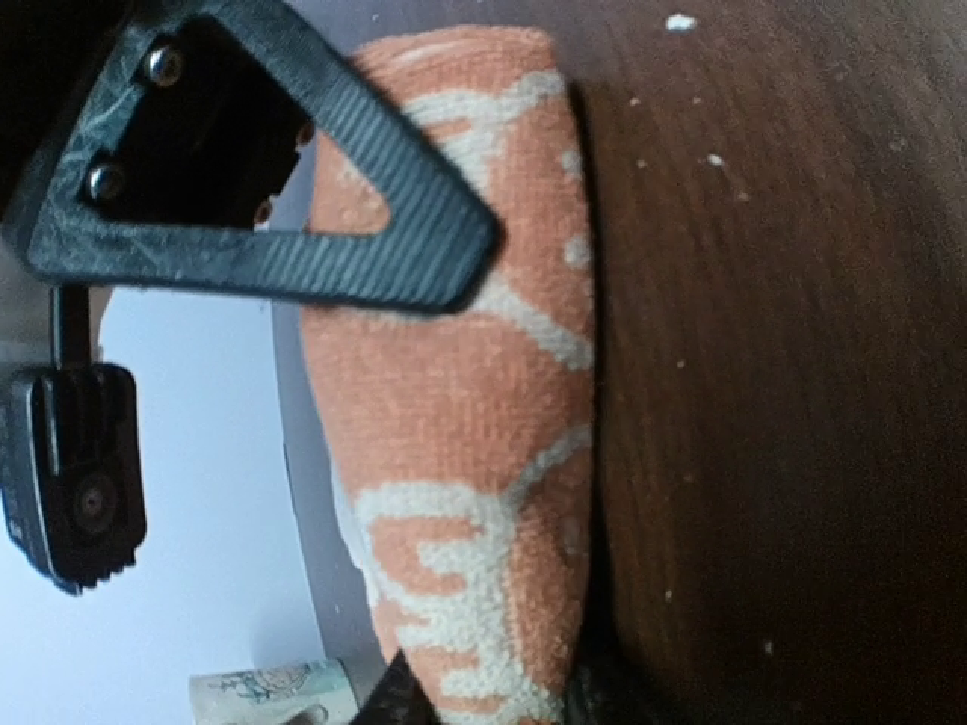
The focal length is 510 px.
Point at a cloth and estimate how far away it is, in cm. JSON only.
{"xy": [458, 416], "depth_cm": 6.7}
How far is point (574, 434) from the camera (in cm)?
7.5
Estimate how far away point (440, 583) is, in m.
0.067
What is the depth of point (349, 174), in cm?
6.7
